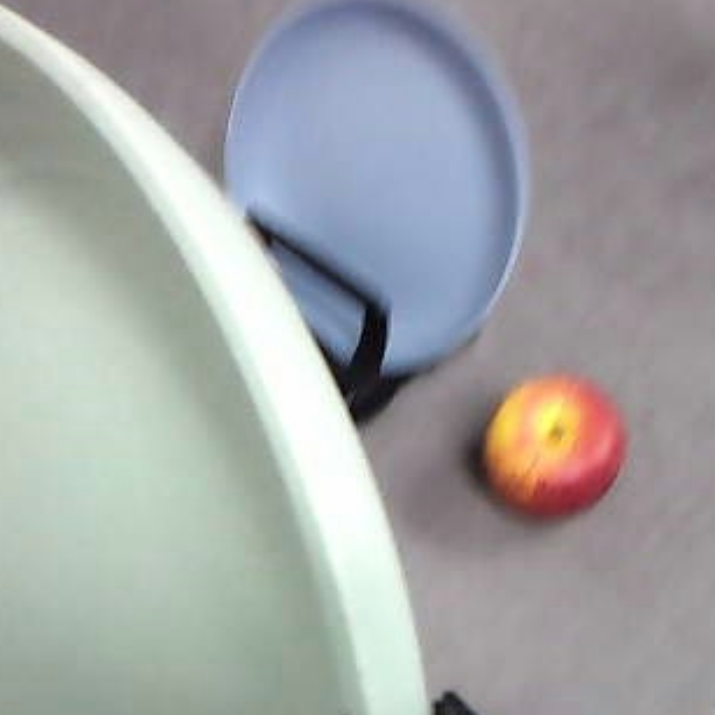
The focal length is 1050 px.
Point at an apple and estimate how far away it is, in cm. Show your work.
Position in the image: (557, 434)
Edges: (522, 510), (588, 379)
Apparent size = √((588 - 522)² + (510 - 379)²) = 147 px
Actual size ≈ 7.5 cm
Depth = focal length × actual size / apparent size = 1050 × 7.5 / 147 = 53.6 cm
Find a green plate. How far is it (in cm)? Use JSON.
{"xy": [85, 583], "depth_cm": 18.2}
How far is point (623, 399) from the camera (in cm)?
61.0
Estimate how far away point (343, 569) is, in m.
0.096
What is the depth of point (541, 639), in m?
0.533
